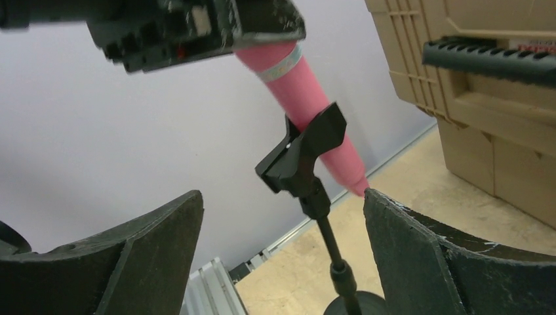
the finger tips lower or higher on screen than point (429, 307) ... higher
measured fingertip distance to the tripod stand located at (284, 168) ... 2.5 in
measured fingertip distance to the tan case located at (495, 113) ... 10.6 in
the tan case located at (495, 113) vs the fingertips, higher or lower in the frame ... higher
